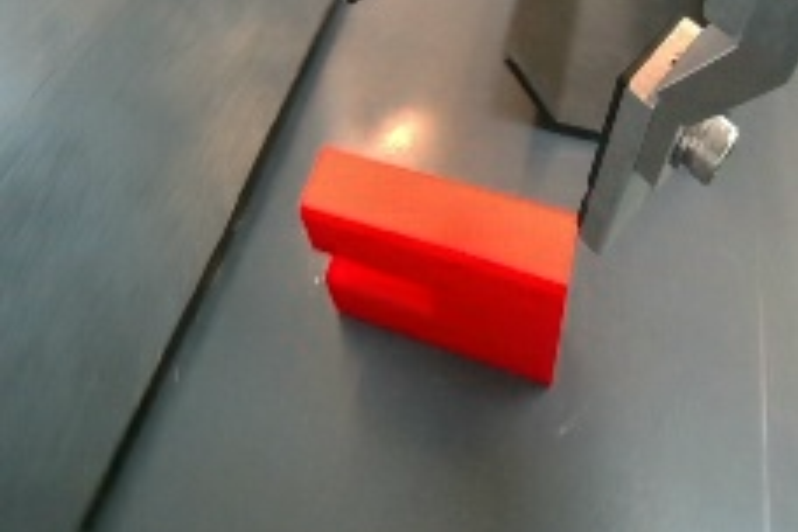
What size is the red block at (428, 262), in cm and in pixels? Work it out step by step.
Actual size ≈ 9.7 cm
Endpoints: (310, 231), (564, 299)
Apparent size = √((564 − 310)² + (299 − 231)²) = 263 px
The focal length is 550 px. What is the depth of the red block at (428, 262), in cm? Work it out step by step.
Depth = focal length × actual size ÷ apparent size = 550 × 9.7 ÷ 263 = 20.3 cm
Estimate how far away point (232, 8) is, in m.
0.298
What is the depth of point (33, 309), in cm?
21.5
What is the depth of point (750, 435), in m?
0.214
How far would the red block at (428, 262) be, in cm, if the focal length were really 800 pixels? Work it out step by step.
Depth = focal length × actual size ÷ apparent size = 800 × 9.7 ÷ 263 = 29.5 cm
